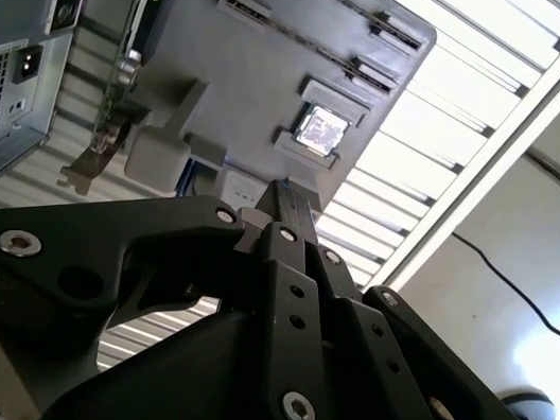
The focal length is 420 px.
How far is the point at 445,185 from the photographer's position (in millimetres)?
395

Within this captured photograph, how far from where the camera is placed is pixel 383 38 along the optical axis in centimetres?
30.2

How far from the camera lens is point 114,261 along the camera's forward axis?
0.075m

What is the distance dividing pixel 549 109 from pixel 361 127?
0.160 metres

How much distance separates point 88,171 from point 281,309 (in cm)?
21.4

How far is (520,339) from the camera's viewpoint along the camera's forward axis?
162.9 centimetres

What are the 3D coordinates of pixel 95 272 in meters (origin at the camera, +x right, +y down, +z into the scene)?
(-0.032, 0.011, 0.071)

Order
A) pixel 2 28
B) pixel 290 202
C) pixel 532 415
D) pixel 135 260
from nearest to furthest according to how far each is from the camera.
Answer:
pixel 135 260
pixel 290 202
pixel 2 28
pixel 532 415

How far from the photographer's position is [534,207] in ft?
4.213

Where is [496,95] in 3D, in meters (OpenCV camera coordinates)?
(0.180, -0.095, 0.354)

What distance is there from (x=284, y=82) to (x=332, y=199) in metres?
0.121

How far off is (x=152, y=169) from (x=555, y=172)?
560mm

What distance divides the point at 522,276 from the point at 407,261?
3.955 feet

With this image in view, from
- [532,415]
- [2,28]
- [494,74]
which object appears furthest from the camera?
[532,415]

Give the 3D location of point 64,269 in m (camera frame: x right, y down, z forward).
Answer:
(-0.036, 0.010, 0.068)

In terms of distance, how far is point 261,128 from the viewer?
1.172ft

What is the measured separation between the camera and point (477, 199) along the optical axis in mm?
403

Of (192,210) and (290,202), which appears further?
(290,202)

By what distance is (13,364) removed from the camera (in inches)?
2.44

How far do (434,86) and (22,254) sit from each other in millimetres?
346

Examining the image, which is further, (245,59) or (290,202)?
(245,59)

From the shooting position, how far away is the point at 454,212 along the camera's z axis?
0.410m

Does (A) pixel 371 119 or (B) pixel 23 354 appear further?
(A) pixel 371 119
